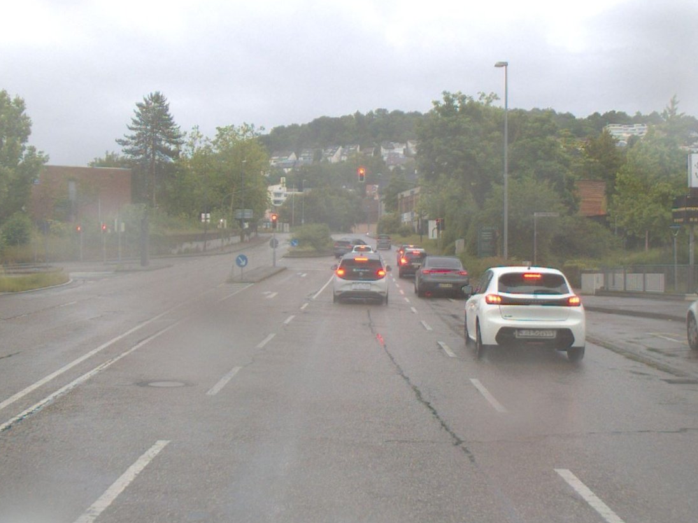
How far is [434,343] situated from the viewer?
18.0m

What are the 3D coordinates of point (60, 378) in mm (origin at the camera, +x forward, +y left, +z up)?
(12681, 3588, -1382)

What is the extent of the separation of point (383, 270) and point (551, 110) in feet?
102

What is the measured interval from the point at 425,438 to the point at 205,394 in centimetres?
344

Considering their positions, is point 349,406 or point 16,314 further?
point 16,314

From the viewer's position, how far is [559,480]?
23.8 feet

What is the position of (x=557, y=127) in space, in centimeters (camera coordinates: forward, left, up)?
(6012, -1211, 743)

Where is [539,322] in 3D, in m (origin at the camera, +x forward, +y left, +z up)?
(15.75, -2.90, -0.89)

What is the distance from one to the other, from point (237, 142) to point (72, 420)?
38.9m

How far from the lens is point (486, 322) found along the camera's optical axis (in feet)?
52.5

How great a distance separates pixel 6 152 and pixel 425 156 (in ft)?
91.6

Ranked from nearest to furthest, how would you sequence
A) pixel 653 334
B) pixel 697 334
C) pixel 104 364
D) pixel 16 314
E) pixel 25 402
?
1. pixel 25 402
2. pixel 104 364
3. pixel 697 334
4. pixel 653 334
5. pixel 16 314

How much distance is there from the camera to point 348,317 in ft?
80.5

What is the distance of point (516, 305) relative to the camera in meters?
15.8

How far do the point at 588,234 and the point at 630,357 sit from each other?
186ft

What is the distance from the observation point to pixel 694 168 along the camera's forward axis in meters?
25.9

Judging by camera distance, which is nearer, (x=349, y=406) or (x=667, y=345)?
(x=349, y=406)

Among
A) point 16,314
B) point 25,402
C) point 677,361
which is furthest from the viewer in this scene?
point 16,314

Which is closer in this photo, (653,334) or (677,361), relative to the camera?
(677,361)

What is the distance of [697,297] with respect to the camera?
18229 mm

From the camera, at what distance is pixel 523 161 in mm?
58192

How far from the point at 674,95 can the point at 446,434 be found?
60.0m

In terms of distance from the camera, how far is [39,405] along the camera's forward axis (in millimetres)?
10609
